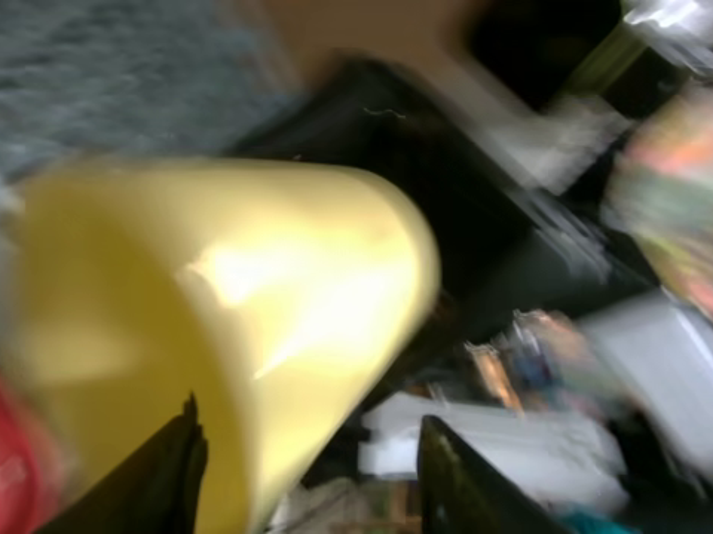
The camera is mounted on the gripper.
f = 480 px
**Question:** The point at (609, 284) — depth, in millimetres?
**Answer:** About 245 mm from the camera.

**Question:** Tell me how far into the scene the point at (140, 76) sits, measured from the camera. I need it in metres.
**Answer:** Around 0.477 m.

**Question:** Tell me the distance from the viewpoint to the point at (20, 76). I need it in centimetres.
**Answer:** Estimated at 34.9 cm.

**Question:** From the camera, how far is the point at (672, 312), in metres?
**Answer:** The camera is 0.265 m from the point at (672, 312).

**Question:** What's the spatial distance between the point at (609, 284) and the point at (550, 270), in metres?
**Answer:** I'd say 0.130 m.

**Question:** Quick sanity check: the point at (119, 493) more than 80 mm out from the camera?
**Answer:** No.

